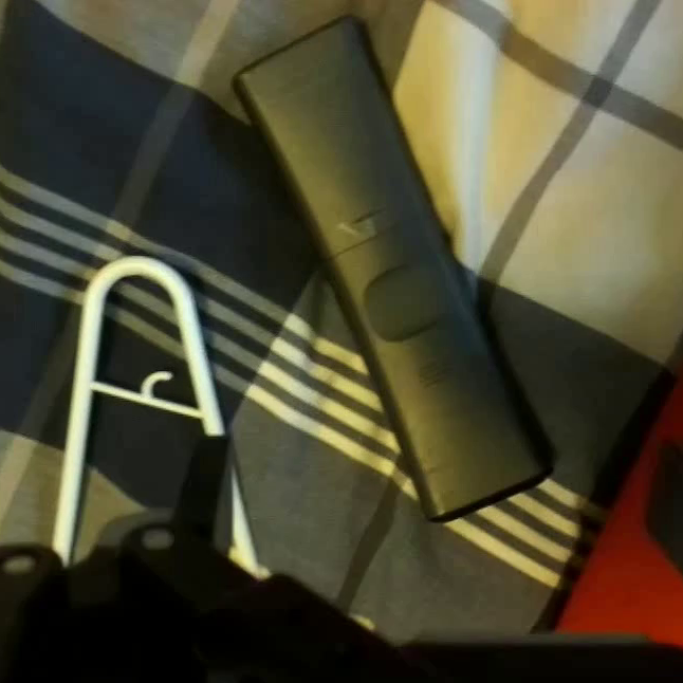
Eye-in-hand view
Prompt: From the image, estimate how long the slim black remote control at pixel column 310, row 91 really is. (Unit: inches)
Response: 7.4 in.

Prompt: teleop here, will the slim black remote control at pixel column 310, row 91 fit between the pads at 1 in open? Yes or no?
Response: No.

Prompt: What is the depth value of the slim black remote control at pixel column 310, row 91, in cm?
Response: 29.1 cm.

